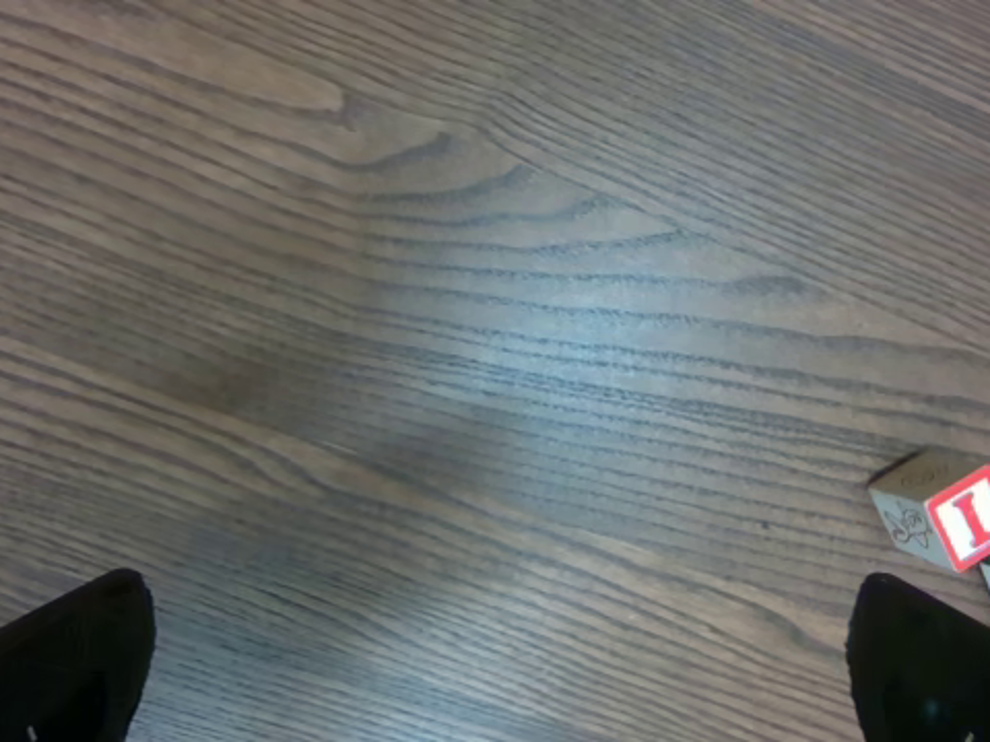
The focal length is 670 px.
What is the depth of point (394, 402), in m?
0.242
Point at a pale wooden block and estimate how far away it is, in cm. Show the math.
Location: (939, 495)
Endpoints: (918, 455), (973, 564)
Apparent size = √((973 − 918)² + (564 − 455)²) = 122 px
Real size ≈ 4.3 cm
Distance = focal length × real size / apparent size = 670 × 4.3 / 122 = 23.6 cm
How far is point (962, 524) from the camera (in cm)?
23.7
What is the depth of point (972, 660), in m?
0.070
